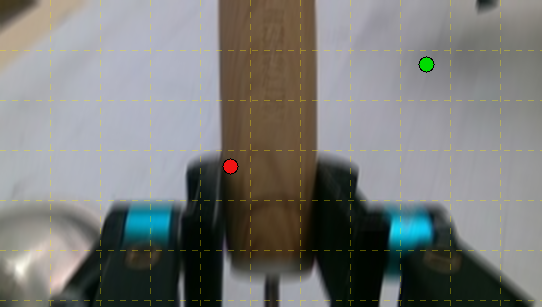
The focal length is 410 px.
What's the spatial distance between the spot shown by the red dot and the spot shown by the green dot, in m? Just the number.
0.345
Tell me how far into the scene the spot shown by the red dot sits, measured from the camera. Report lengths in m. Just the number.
0.098
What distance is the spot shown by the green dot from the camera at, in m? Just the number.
0.396
